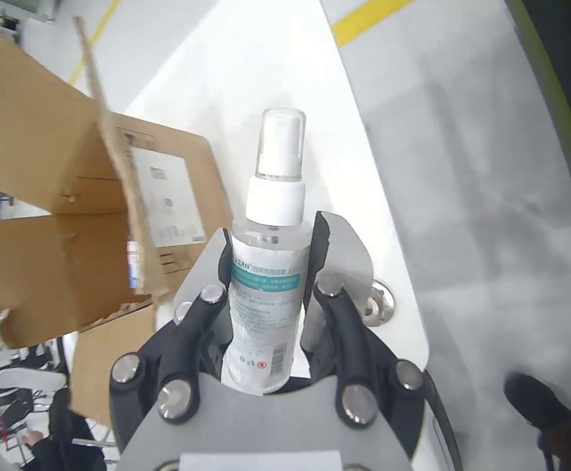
The box at [33, 128] or pixel [395, 391]: which one is nearer the camera?
Answer: pixel [395, 391]
Need depth of the bottle at [265, 290] from the camera. Use centimeters.
Answer: 10.8 cm
what depth is pixel [187, 330] at
Use centimeters.
Answer: 7.4 cm
What depth does the camera see pixel [472, 140] at (centimeters)?
Answer: 69.8 cm
Okay, pixel [491, 442] versus pixel [223, 75]: which one's closer to the camera?
Answer: pixel [223, 75]
